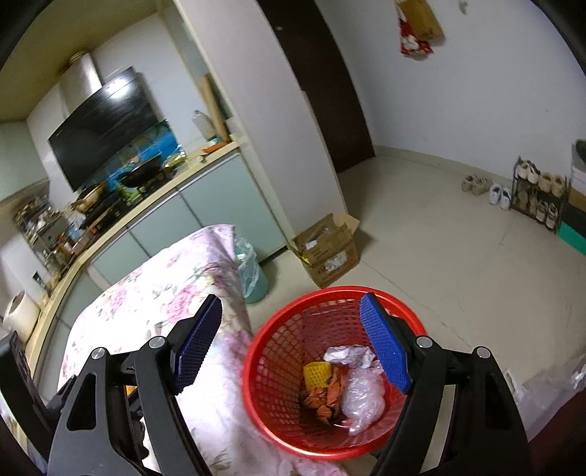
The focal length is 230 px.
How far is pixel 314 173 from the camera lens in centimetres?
101.8

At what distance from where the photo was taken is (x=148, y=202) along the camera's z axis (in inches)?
38.91

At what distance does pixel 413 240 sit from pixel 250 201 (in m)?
0.928

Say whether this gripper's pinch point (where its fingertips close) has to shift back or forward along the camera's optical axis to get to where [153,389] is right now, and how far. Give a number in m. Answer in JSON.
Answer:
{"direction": "back", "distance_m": 0.081}

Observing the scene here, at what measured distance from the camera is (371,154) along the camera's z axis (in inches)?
84.56

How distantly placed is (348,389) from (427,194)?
1.486m

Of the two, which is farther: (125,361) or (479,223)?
(479,223)

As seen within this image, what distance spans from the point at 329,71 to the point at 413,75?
776mm

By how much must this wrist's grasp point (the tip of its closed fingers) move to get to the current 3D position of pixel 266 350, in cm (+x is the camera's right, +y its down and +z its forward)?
(-3.1, 9.9, 12.5)

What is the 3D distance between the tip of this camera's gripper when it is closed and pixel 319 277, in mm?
972

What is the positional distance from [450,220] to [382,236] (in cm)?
44.5

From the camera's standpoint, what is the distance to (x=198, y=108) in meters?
1.323

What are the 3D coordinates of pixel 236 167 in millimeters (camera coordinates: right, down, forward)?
(-287, -380, 1112)

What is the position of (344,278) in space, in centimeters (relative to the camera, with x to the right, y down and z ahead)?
(27.2, 19.1, 111.8)

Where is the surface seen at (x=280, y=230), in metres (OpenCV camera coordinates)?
(-0.066, -0.061, 1.394)

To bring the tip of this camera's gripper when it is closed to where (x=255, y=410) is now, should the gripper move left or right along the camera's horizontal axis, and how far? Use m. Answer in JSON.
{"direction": "left", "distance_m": 0.038}

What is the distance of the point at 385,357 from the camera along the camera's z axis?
0.265 ft

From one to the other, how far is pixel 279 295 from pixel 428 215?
1.008 metres

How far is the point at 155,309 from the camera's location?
14.06 inches

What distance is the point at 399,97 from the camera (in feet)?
4.715

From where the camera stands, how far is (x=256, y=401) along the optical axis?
196mm

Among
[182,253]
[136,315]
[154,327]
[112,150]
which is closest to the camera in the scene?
[154,327]

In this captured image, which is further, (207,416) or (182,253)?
(182,253)

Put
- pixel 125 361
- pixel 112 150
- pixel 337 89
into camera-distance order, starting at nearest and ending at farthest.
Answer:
1. pixel 125 361
2. pixel 112 150
3. pixel 337 89

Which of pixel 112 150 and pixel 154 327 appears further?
pixel 112 150

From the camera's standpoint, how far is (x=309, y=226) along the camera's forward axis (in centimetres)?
114.0

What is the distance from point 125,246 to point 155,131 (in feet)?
2.792
